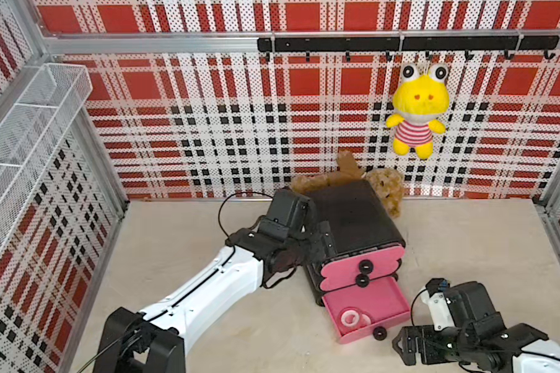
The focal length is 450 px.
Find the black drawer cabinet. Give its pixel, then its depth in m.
(358, 222), 0.971 m
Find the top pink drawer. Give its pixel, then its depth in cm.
(388, 254), 90.6 cm
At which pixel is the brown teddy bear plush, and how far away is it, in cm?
(391, 186), 115.8 cm
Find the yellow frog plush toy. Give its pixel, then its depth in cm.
(420, 97), 93.5 cm
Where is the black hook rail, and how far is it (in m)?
(347, 44), 0.903 m
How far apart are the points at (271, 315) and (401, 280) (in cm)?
30.9
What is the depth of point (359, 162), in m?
1.214
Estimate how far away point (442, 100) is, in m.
0.955
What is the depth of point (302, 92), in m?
1.055
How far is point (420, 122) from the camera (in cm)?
100.0
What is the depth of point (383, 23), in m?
0.912
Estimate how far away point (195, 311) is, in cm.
53.1
